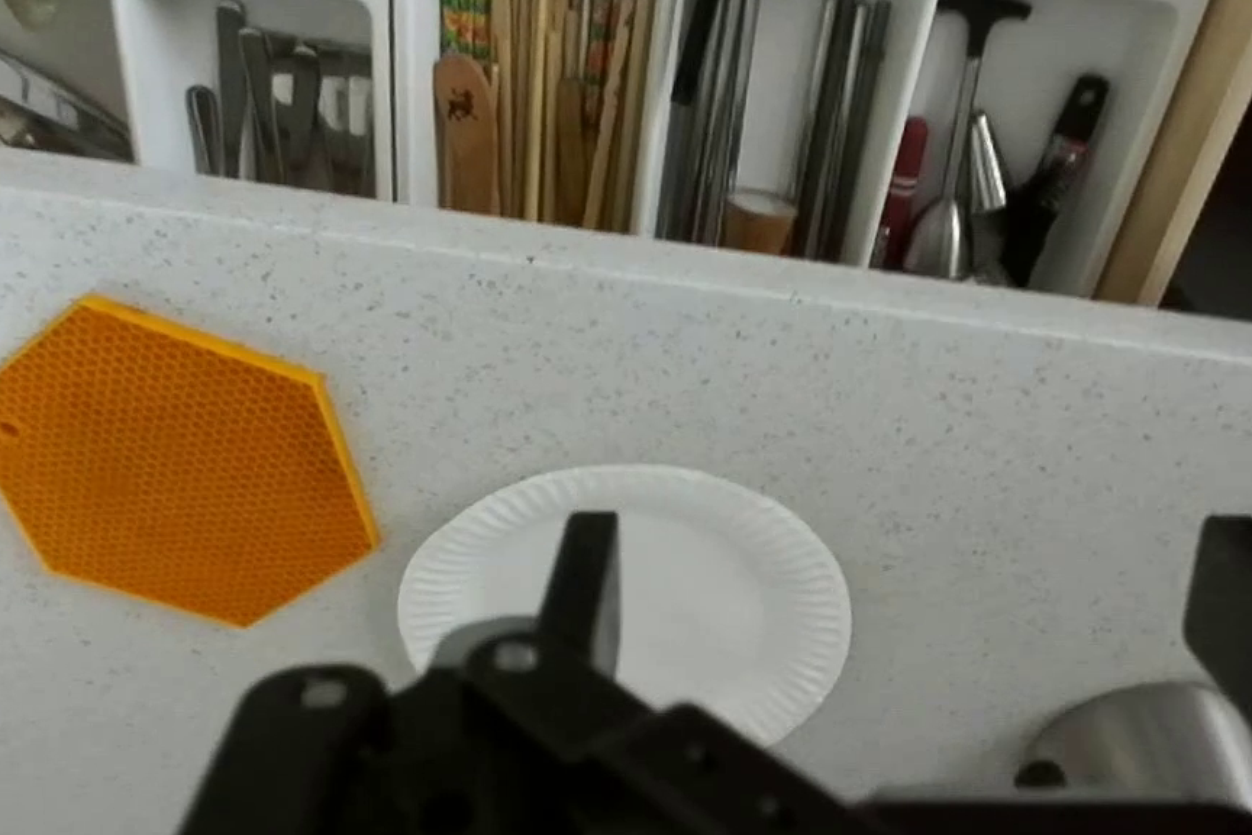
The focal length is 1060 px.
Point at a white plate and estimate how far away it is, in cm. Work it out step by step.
Pixel: (731, 597)
Endpoints: (426, 540), (851, 634)
Apparent size = sqrt((851 - 426)^2 + (634 - 540)^2) = 435 px
Physical size: about 21.9 cm
Distance from the camera = focal length * physical size / apparent size = 1060 * 21.9 / 435 = 53.4 cm
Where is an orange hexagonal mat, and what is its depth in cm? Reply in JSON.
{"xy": [180, 467], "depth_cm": 49.0}
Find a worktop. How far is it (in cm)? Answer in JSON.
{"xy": [997, 425], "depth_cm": 47.9}
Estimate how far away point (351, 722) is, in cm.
10.3
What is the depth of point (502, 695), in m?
0.11
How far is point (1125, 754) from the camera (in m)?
0.56
